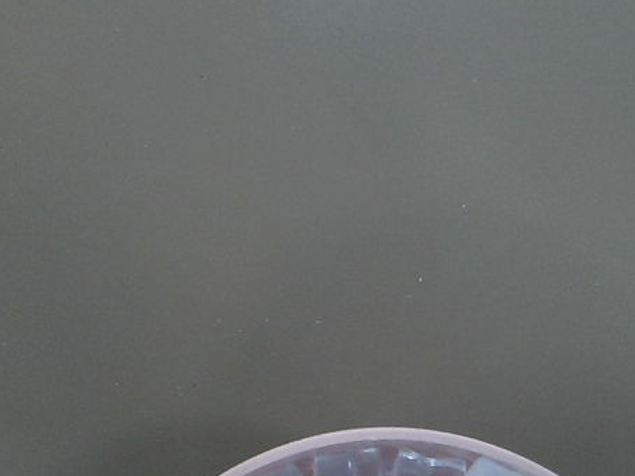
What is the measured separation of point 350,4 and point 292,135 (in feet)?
0.250

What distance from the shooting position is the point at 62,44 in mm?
330

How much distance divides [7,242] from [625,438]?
0.297 metres

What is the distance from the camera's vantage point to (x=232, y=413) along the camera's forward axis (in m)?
0.292

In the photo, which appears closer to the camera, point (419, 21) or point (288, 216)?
point (288, 216)

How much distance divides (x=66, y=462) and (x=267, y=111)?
0.186m

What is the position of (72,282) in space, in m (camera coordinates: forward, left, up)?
(0.305, 0.114, -0.021)

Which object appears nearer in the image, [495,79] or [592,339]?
[592,339]

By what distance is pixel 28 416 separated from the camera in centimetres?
29.2

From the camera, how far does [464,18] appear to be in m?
0.333

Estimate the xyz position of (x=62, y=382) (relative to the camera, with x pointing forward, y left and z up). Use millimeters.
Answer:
(295, 115, -65)

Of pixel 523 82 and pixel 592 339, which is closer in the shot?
pixel 592 339

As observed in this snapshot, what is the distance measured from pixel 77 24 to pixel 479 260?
232 millimetres

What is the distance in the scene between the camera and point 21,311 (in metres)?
0.302

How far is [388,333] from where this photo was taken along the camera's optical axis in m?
0.299

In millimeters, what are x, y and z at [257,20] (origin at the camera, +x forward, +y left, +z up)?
(333, 30, 110)

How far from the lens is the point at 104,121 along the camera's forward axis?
0.321 m

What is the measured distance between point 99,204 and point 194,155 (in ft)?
0.167

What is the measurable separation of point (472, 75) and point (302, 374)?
0.169 meters

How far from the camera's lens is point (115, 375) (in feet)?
0.971

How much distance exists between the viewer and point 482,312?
301 mm
